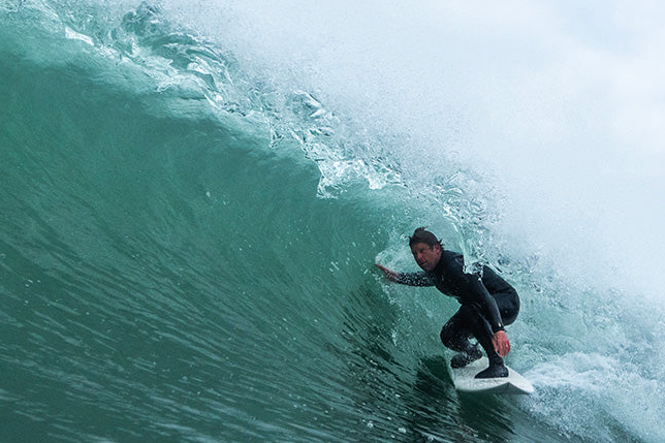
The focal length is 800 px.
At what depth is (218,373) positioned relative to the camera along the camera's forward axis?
5.11m

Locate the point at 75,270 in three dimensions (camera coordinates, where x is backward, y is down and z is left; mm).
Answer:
(-5997, 372, 1967)

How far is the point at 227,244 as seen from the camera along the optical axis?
843 cm

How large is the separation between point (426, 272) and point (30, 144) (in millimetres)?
4383

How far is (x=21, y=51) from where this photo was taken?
32.9ft

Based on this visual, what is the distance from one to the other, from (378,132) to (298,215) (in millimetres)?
2783

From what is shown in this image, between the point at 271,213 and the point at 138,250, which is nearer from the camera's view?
the point at 138,250

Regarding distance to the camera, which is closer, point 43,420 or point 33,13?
point 43,420

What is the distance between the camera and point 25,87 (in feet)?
31.0

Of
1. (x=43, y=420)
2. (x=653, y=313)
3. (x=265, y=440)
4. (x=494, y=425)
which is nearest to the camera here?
(x=43, y=420)

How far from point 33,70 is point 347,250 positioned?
4.51 metres

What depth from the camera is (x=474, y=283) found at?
806 cm

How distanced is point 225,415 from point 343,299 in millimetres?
4574

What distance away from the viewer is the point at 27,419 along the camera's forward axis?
3.35 m

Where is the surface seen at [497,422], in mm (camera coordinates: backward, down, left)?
(-6911, 1736, -1412)

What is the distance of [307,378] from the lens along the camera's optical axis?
19.2ft

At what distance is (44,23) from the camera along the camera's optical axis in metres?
10.8

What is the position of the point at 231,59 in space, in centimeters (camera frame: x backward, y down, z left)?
(-1207, -243, 152)

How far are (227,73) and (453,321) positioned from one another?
18.0ft

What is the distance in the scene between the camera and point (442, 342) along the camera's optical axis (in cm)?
857

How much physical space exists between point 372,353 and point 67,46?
20.1 feet

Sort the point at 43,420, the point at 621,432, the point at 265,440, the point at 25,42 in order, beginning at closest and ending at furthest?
1. the point at 43,420
2. the point at 265,440
3. the point at 621,432
4. the point at 25,42

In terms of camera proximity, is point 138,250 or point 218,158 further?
point 218,158
